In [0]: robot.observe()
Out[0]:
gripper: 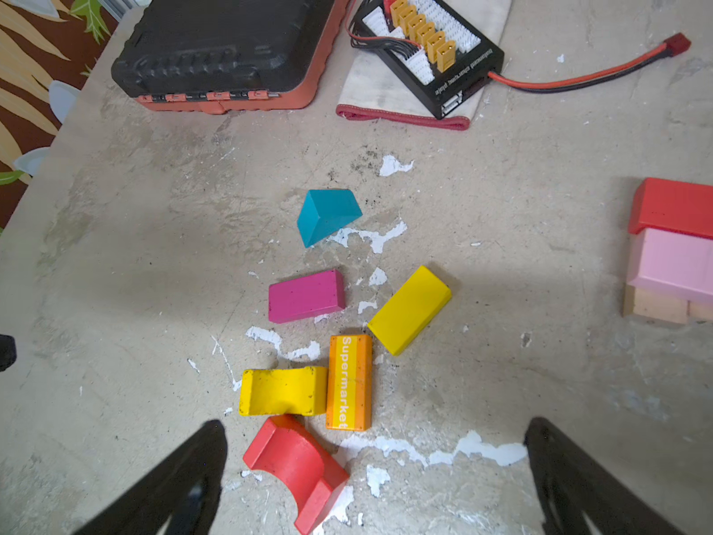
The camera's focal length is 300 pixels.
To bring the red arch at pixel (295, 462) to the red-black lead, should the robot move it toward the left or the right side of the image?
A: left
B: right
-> B
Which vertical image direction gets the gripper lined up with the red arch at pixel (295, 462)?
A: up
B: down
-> B
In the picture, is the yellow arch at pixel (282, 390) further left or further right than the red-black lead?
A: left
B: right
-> A
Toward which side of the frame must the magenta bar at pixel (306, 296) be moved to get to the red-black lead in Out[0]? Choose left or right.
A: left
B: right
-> B
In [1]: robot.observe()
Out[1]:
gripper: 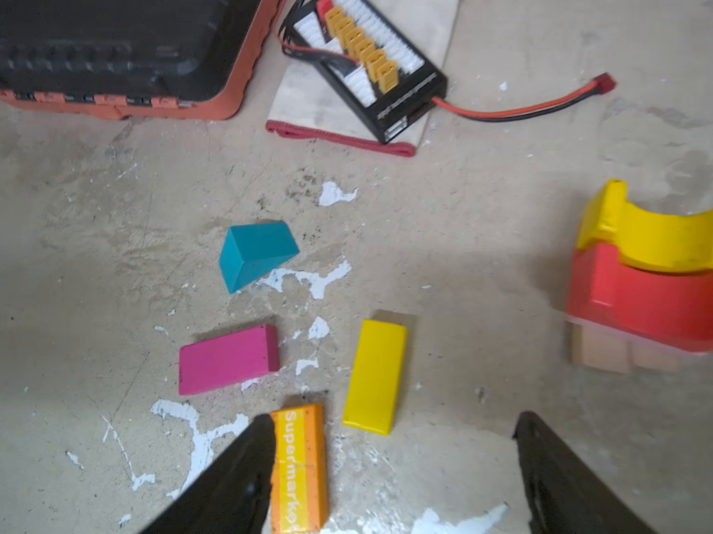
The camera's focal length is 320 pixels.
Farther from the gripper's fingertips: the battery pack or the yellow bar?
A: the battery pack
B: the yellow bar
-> A
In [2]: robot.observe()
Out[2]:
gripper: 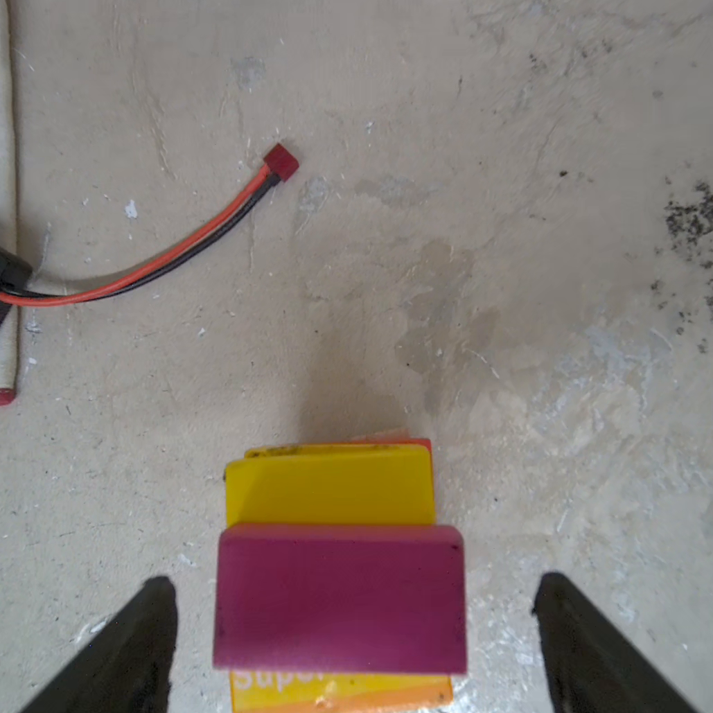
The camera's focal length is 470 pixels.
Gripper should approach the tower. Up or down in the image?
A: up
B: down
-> B
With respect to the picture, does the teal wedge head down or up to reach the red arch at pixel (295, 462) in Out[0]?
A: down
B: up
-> A
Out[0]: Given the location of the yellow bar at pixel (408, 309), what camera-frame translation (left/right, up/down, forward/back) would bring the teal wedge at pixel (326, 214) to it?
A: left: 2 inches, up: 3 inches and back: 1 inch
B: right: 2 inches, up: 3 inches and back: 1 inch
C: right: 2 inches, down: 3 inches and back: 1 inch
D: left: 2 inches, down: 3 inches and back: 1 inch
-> C
